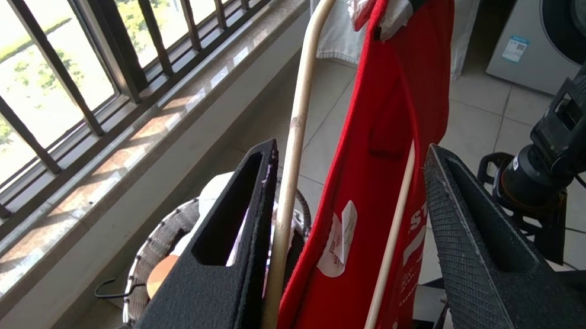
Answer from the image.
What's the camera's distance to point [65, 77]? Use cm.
about 71.4 cm

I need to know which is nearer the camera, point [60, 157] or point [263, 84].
point [60, 157]

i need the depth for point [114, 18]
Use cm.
about 75.1 cm

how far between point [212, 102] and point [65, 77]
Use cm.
about 34.2 cm

